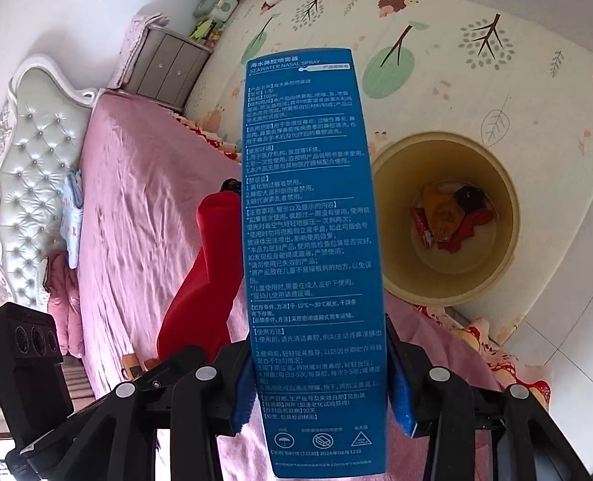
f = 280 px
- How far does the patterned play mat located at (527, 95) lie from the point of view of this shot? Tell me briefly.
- Around 46.1 cm.
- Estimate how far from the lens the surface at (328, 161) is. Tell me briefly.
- Its depth is about 9.1 cm.
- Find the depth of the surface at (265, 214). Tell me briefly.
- It's roughly 9.3 cm from the lens.
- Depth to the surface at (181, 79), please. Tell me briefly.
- 138.2 cm from the camera.
